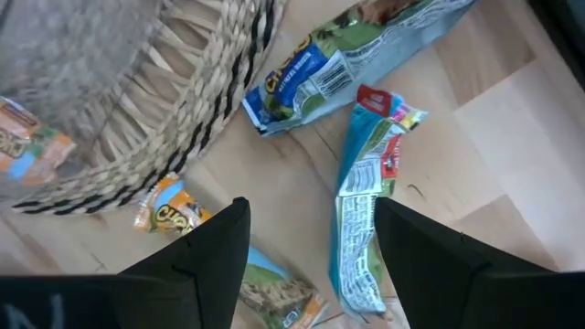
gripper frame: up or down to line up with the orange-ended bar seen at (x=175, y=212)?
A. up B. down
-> B. down
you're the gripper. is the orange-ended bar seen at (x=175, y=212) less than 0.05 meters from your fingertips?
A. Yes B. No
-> B. No
